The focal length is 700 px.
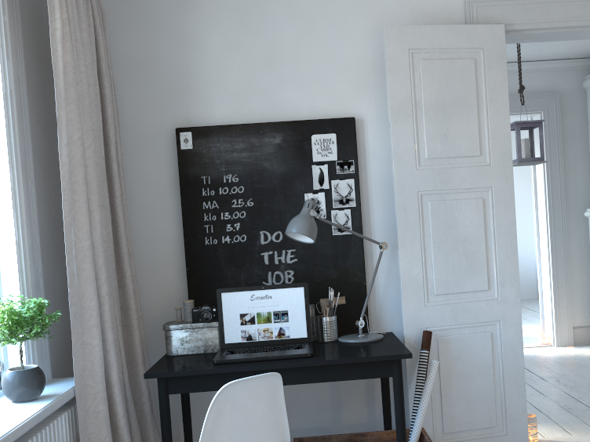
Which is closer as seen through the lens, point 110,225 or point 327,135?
point 110,225

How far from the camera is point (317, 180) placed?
146 inches

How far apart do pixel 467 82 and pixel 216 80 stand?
1328 millimetres

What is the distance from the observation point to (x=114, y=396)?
3.05 metres

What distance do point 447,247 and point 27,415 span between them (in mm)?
2172

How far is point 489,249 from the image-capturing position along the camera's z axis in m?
3.67

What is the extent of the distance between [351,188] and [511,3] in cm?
132

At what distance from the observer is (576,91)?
268 inches

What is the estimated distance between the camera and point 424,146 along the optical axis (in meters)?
3.63

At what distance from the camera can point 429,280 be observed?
3.62 metres

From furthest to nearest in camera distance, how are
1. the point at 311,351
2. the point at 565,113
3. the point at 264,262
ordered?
the point at 565,113
the point at 264,262
the point at 311,351

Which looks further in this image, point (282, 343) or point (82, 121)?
point (282, 343)

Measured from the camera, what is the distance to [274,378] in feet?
8.31

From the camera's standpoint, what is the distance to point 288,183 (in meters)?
3.72

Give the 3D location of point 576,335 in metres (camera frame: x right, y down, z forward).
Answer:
(2.80, 1.14, 6.75)

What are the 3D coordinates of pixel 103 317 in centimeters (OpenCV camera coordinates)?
(-83, 42, 305)

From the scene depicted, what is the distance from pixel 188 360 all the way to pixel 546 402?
280 cm

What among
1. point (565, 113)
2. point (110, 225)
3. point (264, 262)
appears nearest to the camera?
point (110, 225)

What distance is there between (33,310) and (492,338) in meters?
2.29

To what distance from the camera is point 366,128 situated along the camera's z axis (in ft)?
12.4

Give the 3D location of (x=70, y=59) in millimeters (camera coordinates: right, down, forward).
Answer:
(-930, -670, 2978)

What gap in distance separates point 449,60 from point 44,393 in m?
2.52

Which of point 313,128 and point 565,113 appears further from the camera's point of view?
point 565,113
